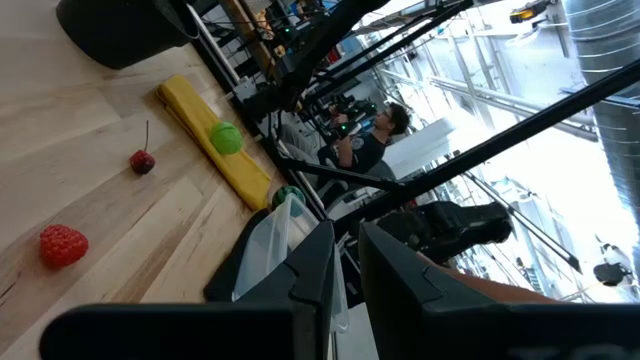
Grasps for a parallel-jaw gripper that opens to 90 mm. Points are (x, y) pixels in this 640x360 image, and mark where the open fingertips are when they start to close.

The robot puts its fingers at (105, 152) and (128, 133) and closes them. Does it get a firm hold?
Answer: No

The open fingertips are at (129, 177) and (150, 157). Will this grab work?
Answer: Yes

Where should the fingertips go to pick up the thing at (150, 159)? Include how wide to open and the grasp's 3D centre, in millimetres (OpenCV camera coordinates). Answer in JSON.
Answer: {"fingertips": [[120, 160], [156, 169]], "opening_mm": 46, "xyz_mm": [-186, -18, 327]}

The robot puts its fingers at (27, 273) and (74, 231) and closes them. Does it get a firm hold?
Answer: Yes

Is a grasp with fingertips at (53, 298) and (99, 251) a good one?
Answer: No

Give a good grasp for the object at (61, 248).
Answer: [[60, 285], [64, 220]]

